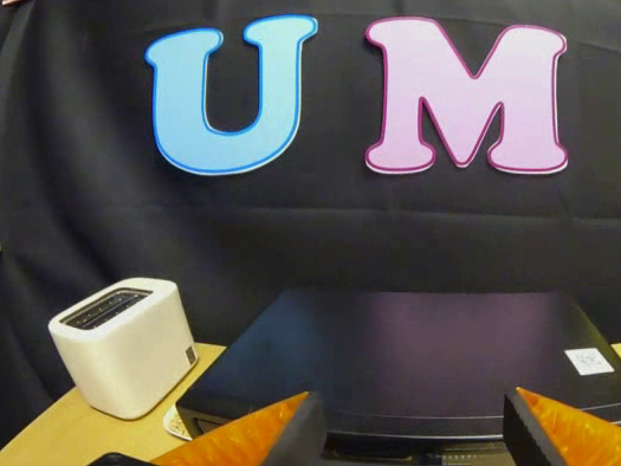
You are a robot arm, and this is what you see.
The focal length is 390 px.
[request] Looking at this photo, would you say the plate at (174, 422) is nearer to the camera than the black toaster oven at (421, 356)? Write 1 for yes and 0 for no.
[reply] 0
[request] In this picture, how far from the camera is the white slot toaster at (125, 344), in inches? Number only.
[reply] 17.4
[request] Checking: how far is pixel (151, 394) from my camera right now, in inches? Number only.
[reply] 18.3
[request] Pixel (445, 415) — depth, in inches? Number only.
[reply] 8.0
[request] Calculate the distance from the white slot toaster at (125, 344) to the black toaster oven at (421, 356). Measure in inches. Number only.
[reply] 14.6
